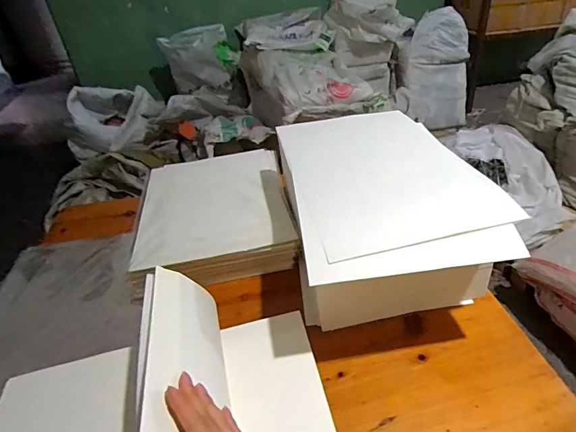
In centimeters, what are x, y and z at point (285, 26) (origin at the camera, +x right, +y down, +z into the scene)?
(-0.9, -106.5, 215.1)

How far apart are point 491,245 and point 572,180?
1698 millimetres

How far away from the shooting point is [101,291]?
67.7 centimetres

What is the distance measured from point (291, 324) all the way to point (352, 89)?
143.2 centimetres

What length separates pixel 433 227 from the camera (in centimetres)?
47.4

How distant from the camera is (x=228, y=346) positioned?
0.488 meters

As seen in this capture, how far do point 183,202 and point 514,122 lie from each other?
1.881m

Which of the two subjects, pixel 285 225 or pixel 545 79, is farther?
pixel 545 79

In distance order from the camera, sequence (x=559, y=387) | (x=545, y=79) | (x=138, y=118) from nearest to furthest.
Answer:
(x=559, y=387) < (x=545, y=79) < (x=138, y=118)

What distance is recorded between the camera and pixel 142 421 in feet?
1.056

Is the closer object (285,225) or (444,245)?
(444,245)

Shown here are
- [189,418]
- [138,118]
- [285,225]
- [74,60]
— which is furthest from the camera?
[74,60]

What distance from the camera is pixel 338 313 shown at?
558 millimetres

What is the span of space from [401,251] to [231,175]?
1.573 feet

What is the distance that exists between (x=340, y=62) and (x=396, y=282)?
1774mm

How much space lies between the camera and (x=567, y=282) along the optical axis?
109.3 centimetres

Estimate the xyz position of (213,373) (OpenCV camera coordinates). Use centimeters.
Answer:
(-8.0, 17.2, 42.7)

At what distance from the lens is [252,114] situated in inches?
86.49

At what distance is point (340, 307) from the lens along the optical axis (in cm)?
55.6

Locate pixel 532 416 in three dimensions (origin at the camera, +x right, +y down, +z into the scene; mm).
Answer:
(289, 238, 424)

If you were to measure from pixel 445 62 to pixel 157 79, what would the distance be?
1.795 metres

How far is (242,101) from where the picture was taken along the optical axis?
2442 millimetres

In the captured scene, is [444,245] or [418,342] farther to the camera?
[418,342]
